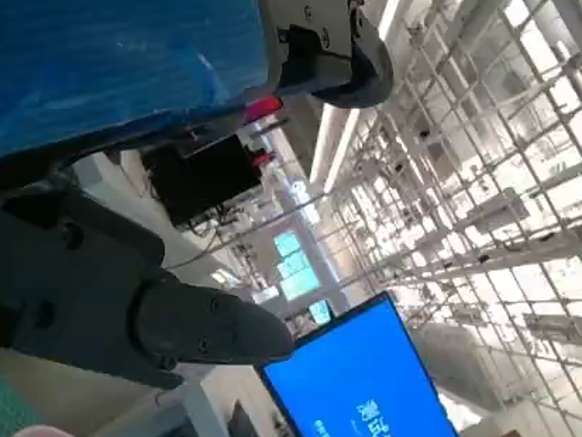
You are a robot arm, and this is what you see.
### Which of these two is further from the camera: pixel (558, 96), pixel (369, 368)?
pixel (558, 96)

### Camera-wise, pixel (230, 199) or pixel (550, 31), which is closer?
pixel (230, 199)

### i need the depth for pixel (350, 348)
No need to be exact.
approx. 1.2 metres

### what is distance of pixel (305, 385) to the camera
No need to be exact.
approx. 1.2 metres

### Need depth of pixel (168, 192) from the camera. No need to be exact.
approx. 1.8 metres

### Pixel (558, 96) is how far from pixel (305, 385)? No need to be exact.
approx. 3.0 metres

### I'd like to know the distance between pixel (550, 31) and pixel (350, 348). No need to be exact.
approx. 2.8 metres

